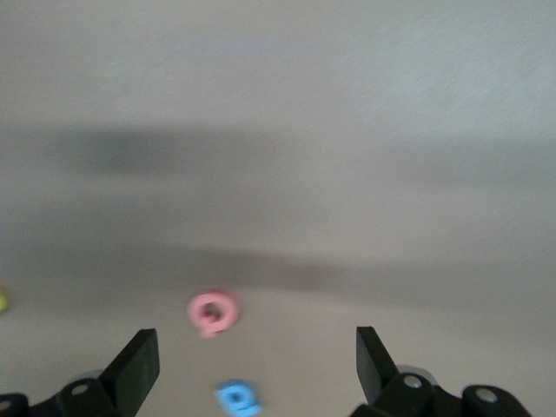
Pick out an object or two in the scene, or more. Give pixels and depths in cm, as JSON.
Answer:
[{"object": "red letter", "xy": [214, 313], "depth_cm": 25.5}, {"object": "small blue letter", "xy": [236, 397], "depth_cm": 27.4}]

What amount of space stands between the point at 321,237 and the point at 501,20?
170 millimetres

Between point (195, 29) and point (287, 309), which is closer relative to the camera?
point (195, 29)

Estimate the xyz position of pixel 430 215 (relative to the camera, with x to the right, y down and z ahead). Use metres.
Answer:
(0.102, 0.004, 0.228)

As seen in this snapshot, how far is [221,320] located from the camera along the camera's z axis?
0.825 ft

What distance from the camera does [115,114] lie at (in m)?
0.222

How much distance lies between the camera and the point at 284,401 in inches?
10.90

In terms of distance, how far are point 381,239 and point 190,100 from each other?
15.9cm

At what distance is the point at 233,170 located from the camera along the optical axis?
227mm

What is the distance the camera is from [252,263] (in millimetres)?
245

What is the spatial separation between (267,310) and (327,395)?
0.092m

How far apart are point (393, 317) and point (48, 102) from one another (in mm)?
286

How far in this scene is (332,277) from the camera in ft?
0.801

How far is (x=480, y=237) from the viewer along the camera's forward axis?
0.230 metres

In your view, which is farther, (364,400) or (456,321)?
(364,400)

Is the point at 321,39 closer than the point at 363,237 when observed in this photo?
Yes

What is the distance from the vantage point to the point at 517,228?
227 mm

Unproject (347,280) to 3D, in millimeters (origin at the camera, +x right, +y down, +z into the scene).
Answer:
(49, 51, 244)
